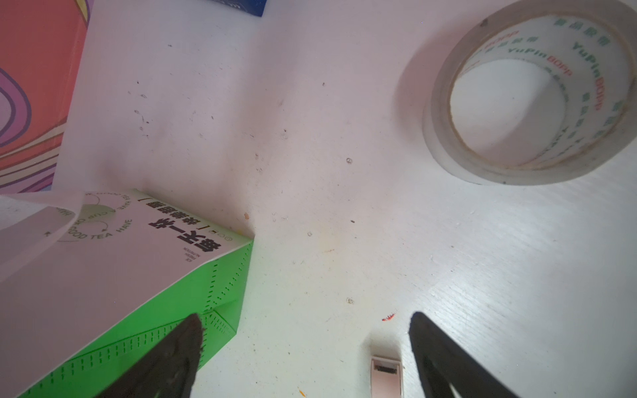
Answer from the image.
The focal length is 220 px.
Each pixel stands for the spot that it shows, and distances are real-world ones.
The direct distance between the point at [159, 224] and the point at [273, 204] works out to 117 millimeters.
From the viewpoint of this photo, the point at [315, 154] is 223 millimeters away.
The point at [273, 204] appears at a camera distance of 243 millimeters.
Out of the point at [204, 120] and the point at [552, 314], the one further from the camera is the point at [204, 120].
